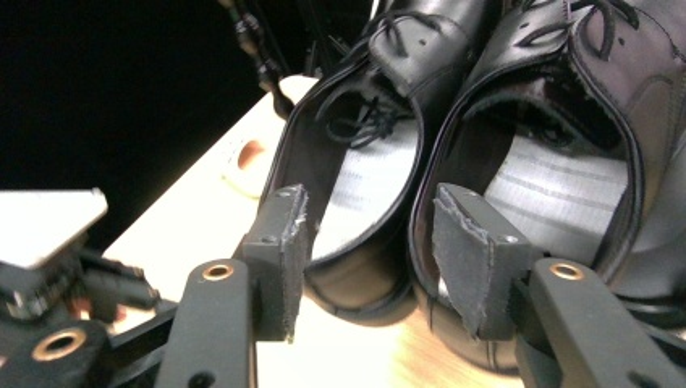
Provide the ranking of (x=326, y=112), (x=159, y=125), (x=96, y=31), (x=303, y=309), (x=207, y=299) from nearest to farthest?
(x=207, y=299) → (x=326, y=112) → (x=303, y=309) → (x=96, y=31) → (x=159, y=125)

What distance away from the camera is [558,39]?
0.128m

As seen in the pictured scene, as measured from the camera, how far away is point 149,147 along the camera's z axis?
117.1cm

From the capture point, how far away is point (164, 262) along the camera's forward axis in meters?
0.434

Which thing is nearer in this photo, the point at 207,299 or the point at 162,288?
the point at 207,299

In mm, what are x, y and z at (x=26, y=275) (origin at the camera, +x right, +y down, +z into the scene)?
(-180, 47, 200)

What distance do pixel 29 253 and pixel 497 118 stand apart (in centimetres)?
26.3

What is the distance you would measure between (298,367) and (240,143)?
0.290 meters

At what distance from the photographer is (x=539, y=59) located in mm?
127

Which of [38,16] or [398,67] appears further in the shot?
[38,16]

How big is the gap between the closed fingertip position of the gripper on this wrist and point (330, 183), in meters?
0.104

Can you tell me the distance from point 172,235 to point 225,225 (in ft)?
0.262

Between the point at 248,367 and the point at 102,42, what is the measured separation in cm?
122.3

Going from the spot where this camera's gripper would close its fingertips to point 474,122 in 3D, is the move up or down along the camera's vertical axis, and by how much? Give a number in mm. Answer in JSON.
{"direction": "up", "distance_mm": 39}

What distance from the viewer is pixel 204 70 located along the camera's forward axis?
1248mm

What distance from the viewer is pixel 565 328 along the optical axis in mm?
55

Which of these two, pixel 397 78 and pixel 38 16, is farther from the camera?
pixel 38 16

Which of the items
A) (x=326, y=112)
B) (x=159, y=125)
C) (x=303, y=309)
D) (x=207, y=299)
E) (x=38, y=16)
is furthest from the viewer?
(x=159, y=125)

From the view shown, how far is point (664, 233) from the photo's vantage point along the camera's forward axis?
0.182m

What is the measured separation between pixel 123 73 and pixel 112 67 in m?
0.034

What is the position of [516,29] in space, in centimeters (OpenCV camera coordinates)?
(7.5, -7.1, 15.1)

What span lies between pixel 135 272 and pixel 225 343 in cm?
25.5

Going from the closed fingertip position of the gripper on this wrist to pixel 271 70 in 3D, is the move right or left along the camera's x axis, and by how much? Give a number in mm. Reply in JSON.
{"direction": "left", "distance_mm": 55}

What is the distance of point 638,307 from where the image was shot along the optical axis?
0.176 m

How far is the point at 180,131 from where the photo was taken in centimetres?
124.4

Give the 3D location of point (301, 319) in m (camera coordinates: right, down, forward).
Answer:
(-0.038, 0.120, 0.335)

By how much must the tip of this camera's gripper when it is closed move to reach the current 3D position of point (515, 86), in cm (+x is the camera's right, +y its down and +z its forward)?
(5.6, -4.7, 1.9)
